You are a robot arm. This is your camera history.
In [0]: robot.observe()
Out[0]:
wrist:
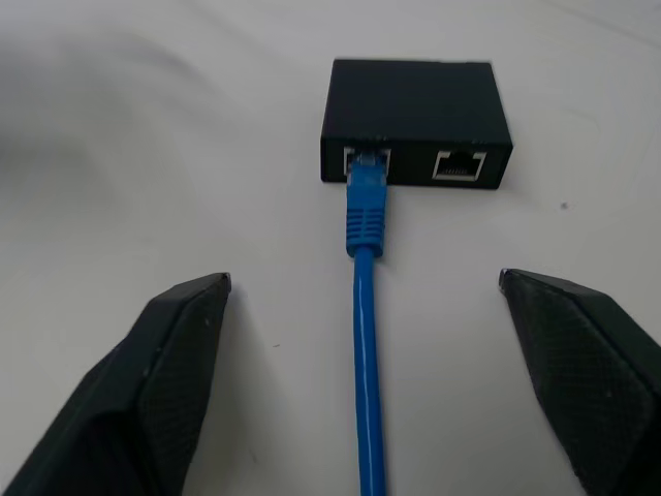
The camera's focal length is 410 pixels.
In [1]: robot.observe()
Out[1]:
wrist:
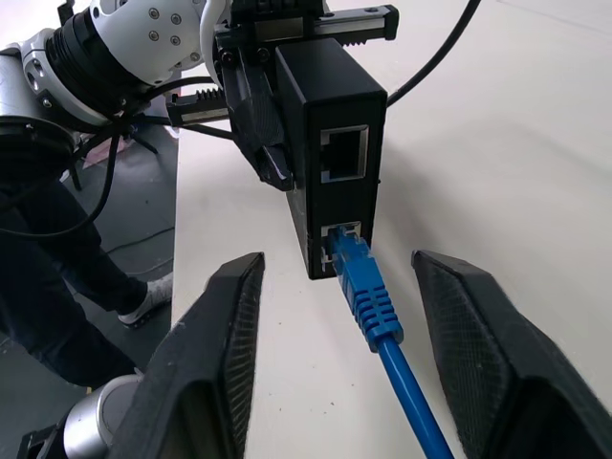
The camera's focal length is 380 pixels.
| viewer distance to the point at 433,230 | 0.238 m |
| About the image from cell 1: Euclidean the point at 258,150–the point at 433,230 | 0.155 m |
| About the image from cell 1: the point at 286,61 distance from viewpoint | 0.116 m |
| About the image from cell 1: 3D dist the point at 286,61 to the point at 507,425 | 0.107 m |
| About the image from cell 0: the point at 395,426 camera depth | 0.084 m |
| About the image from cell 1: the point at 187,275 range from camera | 0.248 m |
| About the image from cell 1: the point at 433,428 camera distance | 0.076 m |
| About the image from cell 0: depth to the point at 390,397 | 0.087 m |
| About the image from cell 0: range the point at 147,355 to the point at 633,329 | 0.077 m |
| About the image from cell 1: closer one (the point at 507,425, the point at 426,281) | the point at 507,425 |
